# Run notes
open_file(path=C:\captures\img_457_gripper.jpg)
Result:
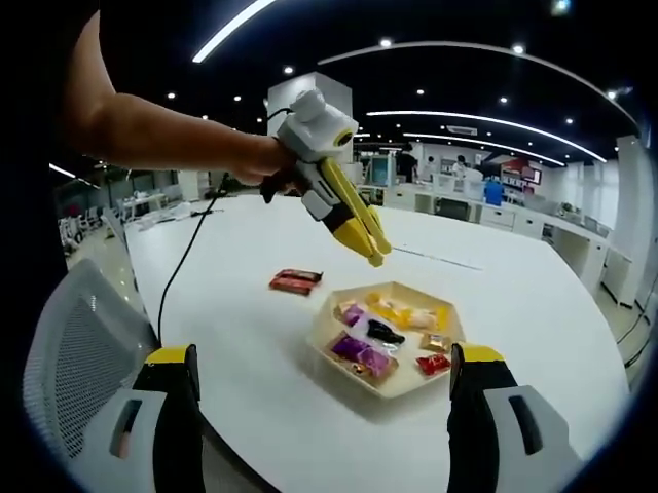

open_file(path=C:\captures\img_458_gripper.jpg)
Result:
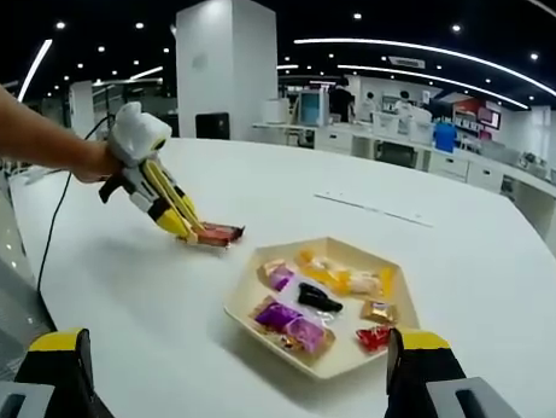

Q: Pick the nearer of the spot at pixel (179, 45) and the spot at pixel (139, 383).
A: spot at pixel (139, 383)
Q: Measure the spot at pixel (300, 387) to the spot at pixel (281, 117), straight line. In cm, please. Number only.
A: 286.2
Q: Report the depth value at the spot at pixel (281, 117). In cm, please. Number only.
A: 278.5
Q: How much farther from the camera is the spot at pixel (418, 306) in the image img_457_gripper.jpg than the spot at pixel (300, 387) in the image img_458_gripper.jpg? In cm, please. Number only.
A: 14.1
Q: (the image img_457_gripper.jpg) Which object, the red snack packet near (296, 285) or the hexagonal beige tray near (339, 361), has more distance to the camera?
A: red snack packet
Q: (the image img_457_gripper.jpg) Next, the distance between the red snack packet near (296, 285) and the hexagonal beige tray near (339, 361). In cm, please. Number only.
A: 19.7
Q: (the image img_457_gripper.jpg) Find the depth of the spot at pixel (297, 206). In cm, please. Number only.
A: 124.4
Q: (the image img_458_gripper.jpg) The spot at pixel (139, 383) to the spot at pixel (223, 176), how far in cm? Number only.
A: 64.7
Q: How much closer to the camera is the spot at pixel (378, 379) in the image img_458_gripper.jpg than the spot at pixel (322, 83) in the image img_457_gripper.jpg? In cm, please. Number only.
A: 237.7
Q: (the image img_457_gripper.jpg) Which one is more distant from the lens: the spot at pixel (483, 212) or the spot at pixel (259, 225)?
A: spot at pixel (483, 212)
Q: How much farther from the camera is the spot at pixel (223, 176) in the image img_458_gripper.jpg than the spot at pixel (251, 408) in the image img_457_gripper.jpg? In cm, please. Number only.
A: 58.2
